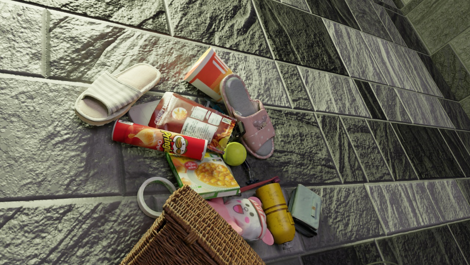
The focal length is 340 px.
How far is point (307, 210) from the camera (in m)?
0.943
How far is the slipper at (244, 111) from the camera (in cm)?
97.0
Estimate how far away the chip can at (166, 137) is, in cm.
79.5
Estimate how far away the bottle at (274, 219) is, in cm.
88.5
